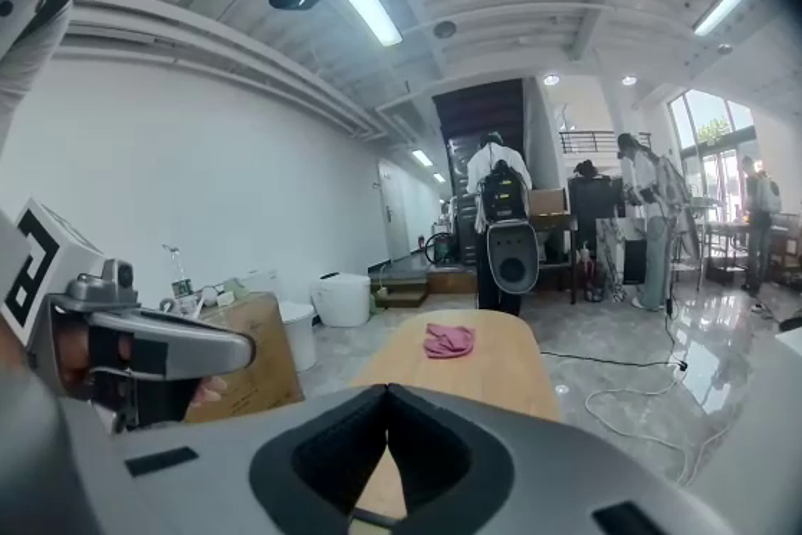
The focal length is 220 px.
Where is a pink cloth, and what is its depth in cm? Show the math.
Position in the image: (449, 338)
Opposite edges: (424, 341), (475, 341)
Size in pixels = 475 − 424 = 51 px
Real size ≈ 15.8 cm
Distance = focal length × real size / size in pixels = 220 × 15.8 / 51 = 68.2 cm
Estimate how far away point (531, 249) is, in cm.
119.7
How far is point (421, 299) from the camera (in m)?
2.395
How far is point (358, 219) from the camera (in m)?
3.076
